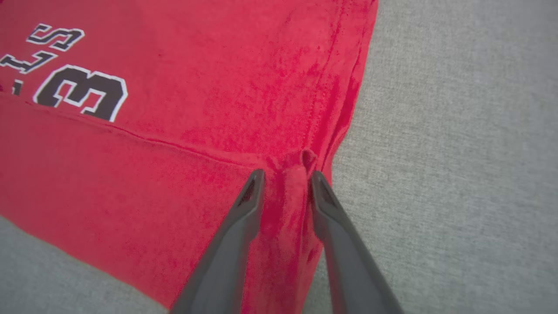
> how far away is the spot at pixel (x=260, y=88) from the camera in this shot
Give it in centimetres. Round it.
14
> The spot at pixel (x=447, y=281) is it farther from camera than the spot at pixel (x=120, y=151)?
no
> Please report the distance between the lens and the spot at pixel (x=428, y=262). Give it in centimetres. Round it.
10
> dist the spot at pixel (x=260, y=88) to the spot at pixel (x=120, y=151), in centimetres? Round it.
10
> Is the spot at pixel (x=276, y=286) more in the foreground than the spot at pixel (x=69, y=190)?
yes
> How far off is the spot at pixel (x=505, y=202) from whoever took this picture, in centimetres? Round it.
10
